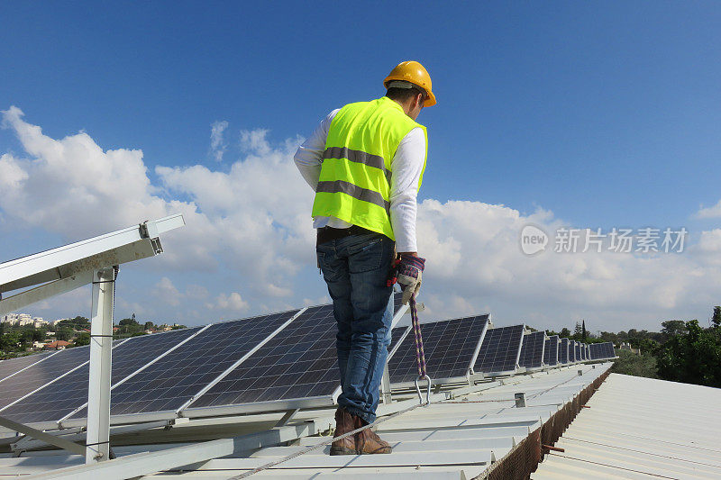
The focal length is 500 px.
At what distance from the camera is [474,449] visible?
2.35 m

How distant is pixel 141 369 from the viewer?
7297mm

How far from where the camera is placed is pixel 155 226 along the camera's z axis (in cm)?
285

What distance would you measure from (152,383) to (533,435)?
494 cm

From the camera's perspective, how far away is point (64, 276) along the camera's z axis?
2688 mm

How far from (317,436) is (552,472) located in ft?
5.61

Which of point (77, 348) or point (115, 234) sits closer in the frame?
point (115, 234)

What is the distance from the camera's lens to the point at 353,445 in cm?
263

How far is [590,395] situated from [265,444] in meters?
8.26

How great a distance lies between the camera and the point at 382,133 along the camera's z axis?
9.91 ft

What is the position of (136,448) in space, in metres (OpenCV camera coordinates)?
(-1.88, 1.75, 4.16)

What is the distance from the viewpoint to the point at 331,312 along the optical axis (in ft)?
23.1

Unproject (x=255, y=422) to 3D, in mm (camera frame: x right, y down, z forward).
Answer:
(-1141, 1988, 5383)

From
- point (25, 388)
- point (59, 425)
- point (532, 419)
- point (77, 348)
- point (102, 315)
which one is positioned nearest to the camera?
point (102, 315)

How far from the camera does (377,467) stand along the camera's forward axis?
2.22 m

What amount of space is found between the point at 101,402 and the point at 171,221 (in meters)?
1.07

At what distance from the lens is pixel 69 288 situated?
271cm

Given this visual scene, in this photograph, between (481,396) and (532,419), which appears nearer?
(532,419)

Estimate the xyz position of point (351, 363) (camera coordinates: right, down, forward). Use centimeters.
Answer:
(-5, 70, 282)

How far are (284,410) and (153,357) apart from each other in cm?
486

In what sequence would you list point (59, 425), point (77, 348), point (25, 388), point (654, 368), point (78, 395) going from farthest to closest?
point (654, 368) > point (77, 348) > point (25, 388) > point (78, 395) > point (59, 425)

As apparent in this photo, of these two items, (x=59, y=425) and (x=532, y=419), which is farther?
(x=59, y=425)

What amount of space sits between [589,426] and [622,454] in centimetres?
157
